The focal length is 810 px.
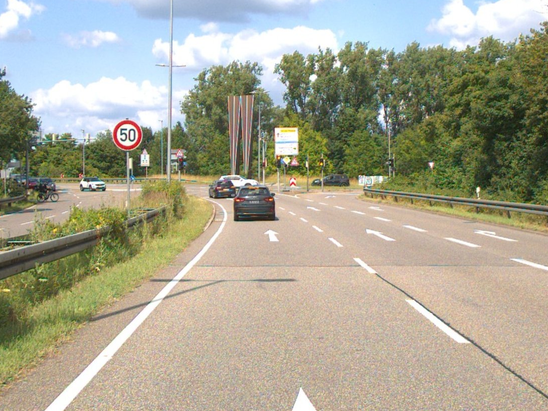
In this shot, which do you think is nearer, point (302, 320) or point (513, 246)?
point (302, 320)

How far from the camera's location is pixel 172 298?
35.9 feet

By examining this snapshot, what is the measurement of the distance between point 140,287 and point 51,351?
4.78m

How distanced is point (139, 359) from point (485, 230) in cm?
2069

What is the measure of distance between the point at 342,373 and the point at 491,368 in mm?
1348

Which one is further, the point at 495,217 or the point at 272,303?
the point at 495,217

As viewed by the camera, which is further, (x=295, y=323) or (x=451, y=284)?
(x=451, y=284)

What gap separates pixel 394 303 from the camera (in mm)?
10696

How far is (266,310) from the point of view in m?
10.1

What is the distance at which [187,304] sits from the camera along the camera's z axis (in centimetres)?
1052

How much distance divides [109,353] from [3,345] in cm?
94

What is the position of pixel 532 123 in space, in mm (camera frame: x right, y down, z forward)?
(12340, -3751, 38572)

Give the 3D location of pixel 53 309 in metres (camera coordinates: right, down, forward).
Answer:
(-2.53, 1.14, 9.36)

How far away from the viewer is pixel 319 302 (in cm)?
1082

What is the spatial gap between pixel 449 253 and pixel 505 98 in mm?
23589

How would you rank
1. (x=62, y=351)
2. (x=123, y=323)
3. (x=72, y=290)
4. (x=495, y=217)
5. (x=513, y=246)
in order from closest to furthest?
(x=62, y=351) → (x=123, y=323) → (x=72, y=290) → (x=513, y=246) → (x=495, y=217)

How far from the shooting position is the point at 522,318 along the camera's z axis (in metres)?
9.54

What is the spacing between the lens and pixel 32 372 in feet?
21.7

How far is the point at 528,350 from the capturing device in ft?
25.4

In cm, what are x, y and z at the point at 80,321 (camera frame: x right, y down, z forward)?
(-209, 119, 878)

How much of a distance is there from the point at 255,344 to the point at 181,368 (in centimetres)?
114

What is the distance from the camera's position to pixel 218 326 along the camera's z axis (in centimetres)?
890

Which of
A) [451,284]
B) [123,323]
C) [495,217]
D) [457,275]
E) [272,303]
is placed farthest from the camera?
[495,217]
